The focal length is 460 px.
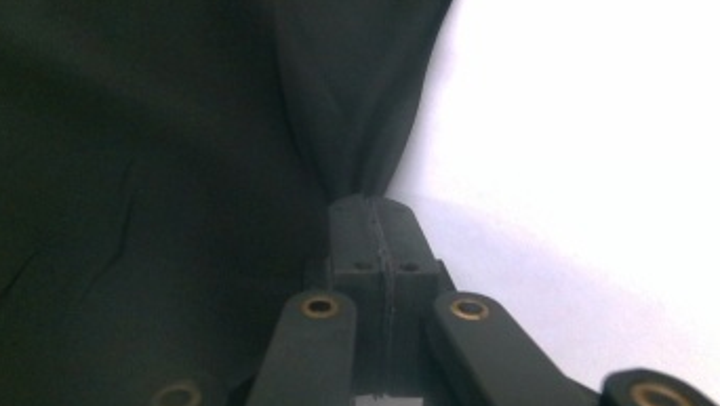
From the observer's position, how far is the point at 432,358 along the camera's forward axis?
2.94 inches

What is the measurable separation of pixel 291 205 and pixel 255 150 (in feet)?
0.08

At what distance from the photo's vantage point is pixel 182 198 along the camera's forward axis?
0.482 ft

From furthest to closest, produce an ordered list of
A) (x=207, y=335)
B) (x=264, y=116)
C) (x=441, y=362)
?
(x=264, y=116) → (x=207, y=335) → (x=441, y=362)

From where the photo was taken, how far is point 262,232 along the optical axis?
0.456ft

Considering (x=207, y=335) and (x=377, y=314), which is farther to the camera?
(x=207, y=335)

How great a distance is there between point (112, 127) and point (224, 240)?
2.29 inches

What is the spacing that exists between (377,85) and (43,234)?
12.2 cm

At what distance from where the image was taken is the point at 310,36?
0.15 metres

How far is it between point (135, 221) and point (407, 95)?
98 millimetres

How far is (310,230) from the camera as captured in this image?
0.442 feet

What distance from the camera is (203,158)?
0.483 feet

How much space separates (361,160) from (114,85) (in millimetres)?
90

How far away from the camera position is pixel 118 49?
15.8cm

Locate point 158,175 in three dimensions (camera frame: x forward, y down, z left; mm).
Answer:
(149, -9, 68)

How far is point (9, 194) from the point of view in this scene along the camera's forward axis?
14.7 cm

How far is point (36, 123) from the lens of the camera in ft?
0.50

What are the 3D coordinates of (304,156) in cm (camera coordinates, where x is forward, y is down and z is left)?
(14.7, -1.5, 1.8)

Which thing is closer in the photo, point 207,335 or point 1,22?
point 207,335

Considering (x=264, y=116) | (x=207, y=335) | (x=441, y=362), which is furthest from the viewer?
(x=264, y=116)

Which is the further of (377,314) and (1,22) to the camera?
(1,22)

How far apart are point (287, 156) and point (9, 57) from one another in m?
0.11

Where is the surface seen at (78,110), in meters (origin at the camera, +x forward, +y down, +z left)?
(0.153, -0.033, 0.099)
